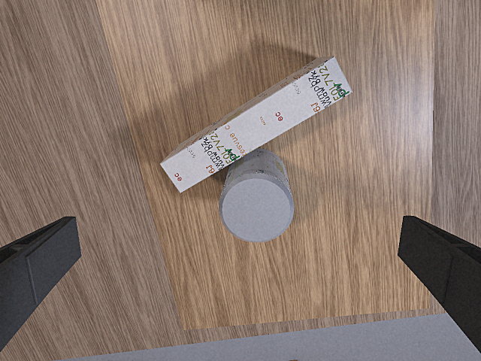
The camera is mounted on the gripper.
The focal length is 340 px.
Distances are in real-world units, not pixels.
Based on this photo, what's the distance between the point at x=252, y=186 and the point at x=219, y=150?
4.8 cm

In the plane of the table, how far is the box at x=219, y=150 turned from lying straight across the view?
32 degrees

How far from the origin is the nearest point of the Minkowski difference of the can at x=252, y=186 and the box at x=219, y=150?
1.2 cm

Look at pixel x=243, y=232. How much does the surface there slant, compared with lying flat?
0 degrees

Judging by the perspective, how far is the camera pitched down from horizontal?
71 degrees

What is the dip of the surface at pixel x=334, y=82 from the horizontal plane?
0 degrees

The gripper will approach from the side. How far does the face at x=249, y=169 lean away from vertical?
0 degrees

